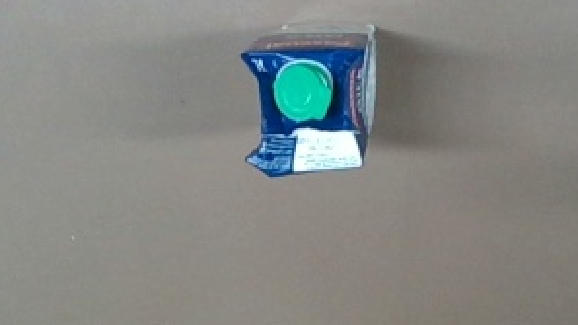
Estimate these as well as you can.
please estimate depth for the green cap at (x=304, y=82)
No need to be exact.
Along the camera's viewing axis, the green cap at (x=304, y=82) is 16 in out.
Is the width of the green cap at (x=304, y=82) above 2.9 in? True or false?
False.
